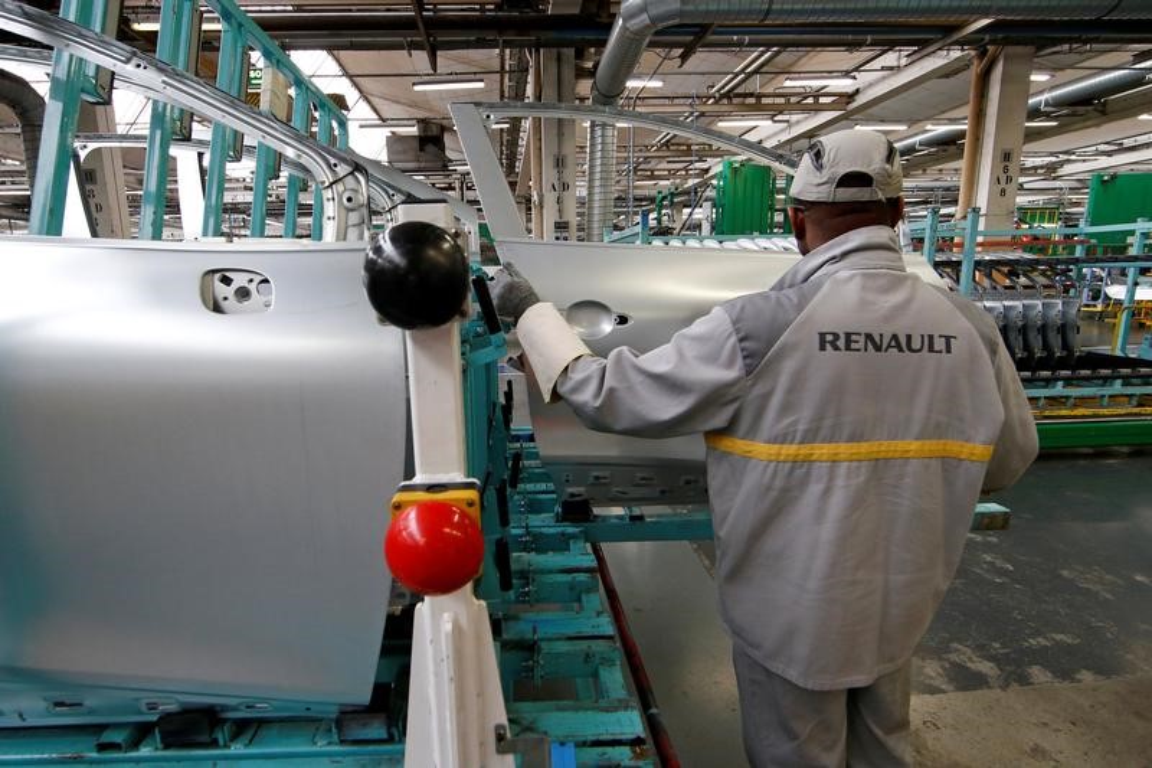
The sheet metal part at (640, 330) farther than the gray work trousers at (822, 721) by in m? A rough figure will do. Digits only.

0.5

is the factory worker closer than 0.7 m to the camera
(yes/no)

No.

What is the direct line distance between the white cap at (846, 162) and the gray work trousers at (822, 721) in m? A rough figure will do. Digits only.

1.0

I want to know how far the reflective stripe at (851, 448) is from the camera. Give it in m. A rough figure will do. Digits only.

1.3

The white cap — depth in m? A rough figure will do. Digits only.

1.3

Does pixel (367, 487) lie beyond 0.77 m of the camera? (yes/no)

Yes.

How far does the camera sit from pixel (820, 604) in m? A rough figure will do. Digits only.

1.3

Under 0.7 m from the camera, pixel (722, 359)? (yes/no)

No.

